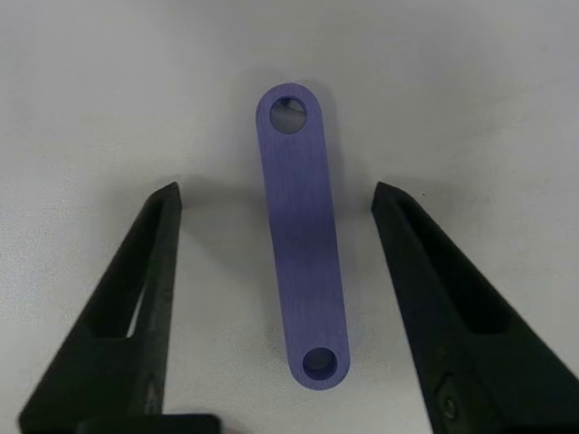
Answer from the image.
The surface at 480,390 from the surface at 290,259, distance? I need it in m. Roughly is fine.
0.06 m.
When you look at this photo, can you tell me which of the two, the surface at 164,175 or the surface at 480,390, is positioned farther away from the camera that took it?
The surface at 164,175.
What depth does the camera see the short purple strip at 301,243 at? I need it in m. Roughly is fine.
0.12 m.
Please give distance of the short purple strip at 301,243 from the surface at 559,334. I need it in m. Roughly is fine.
0.09 m.
